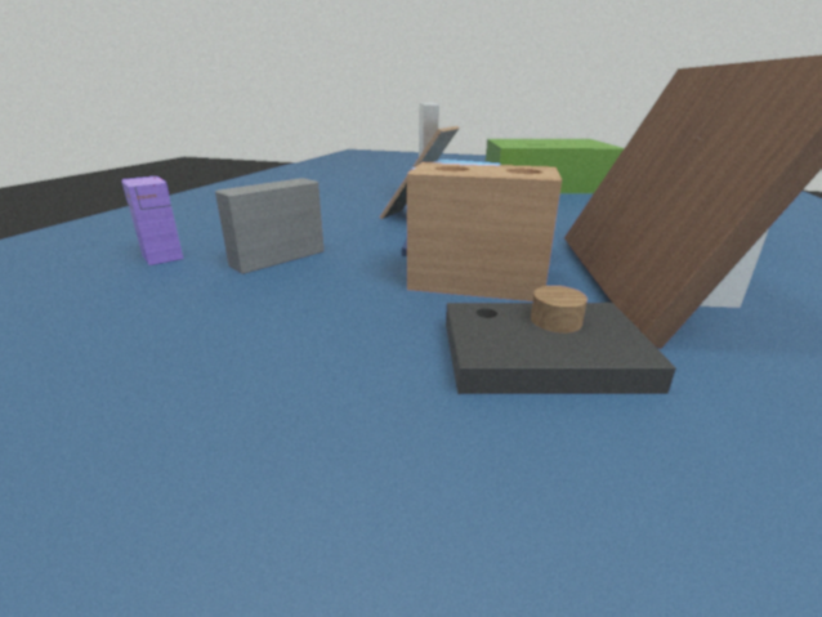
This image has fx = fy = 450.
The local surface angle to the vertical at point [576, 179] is 0 deg.
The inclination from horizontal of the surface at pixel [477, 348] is 0 deg.
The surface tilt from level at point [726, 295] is 90 deg.
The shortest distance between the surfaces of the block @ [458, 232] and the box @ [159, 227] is 18 cm.
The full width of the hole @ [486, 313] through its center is 1 cm.
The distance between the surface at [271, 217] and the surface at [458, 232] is 14 cm.
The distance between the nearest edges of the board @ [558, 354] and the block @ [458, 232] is 3 cm.
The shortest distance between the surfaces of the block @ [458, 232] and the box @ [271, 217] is 8 cm.
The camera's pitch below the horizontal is 26 deg.
